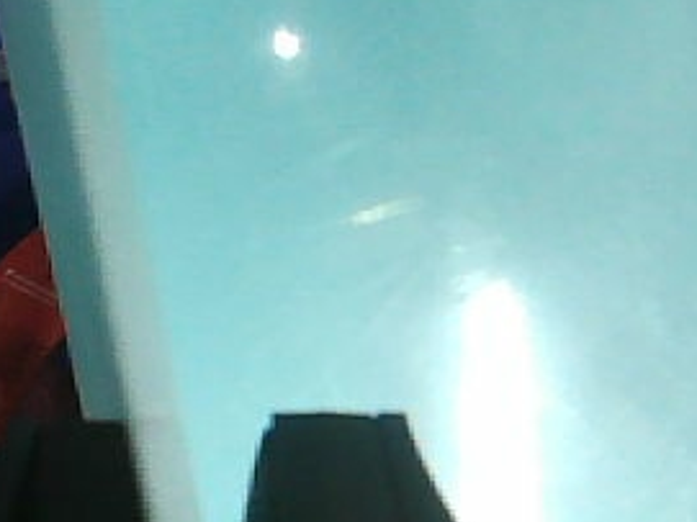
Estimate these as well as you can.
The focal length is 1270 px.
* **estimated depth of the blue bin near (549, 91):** 23 cm.
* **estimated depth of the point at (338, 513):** 10 cm.
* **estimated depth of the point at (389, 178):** 22 cm.
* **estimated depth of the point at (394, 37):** 22 cm.
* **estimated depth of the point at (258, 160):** 21 cm.
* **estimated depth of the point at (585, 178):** 23 cm.
